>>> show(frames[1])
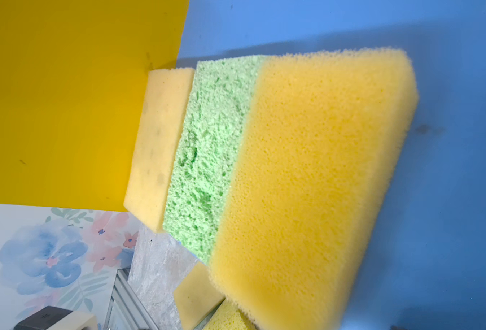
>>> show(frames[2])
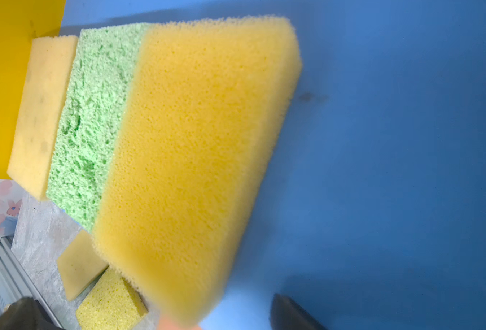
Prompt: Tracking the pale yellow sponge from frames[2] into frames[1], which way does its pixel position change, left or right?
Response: Right

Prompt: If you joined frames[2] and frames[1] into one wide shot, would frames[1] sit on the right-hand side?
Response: No

